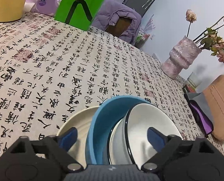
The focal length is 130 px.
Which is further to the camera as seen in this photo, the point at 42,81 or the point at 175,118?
the point at 175,118

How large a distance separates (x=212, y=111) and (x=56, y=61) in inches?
28.18

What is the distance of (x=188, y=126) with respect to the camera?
415mm

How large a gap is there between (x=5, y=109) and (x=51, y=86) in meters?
0.110

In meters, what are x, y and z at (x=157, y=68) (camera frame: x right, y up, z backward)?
(0.242, 0.121, -0.666)

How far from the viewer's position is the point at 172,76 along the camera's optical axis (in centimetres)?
67.3

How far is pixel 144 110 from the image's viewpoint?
150 millimetres

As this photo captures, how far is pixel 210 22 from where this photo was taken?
33.08 inches

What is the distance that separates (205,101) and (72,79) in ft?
1.996

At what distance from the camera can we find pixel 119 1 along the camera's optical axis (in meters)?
3.816

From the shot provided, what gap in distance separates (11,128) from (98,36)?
54.3 centimetres

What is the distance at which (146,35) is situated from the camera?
1.997m

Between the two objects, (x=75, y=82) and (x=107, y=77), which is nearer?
(x=75, y=82)

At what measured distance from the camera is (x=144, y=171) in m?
0.055

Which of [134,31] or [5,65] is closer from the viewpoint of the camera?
[5,65]

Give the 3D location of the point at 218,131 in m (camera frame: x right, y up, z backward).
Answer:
(0.518, -0.189, -0.446)

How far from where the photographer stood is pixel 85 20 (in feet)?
1.702
